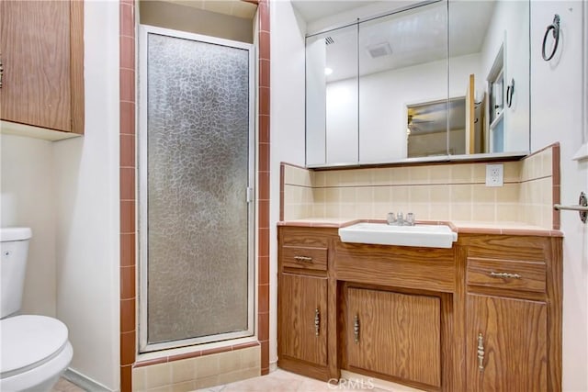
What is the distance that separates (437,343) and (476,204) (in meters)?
0.84

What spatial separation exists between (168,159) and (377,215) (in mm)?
1350

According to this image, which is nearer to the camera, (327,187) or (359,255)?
(359,255)

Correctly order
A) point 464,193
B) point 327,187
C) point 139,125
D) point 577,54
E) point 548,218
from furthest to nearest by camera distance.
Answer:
point 327,187 → point 464,193 → point 139,125 → point 548,218 → point 577,54

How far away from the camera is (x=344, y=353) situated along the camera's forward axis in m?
1.56

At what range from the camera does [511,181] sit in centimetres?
164

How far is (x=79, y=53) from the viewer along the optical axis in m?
1.47

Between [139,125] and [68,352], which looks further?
[139,125]

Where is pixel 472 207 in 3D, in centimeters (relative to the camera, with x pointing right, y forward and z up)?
(108, 172, -7)

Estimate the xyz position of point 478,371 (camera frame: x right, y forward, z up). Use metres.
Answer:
(0.81, 1.27, -0.78)

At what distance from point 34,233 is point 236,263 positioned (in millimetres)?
1145

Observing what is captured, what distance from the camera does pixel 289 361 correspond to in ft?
5.40

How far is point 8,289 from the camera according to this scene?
139cm

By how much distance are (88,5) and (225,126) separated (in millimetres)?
902

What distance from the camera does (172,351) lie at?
1.50m

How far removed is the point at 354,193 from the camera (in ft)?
6.69

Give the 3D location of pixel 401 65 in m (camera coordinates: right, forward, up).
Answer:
(0.71, 1.90, 0.87)

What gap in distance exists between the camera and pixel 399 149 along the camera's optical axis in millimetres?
1875

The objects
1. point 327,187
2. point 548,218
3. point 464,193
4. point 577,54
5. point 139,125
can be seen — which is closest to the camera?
point 577,54

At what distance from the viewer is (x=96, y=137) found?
1435 millimetres

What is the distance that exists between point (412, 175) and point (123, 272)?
5.73ft

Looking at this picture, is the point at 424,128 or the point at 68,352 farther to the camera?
the point at 424,128

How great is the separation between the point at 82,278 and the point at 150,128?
0.87 m
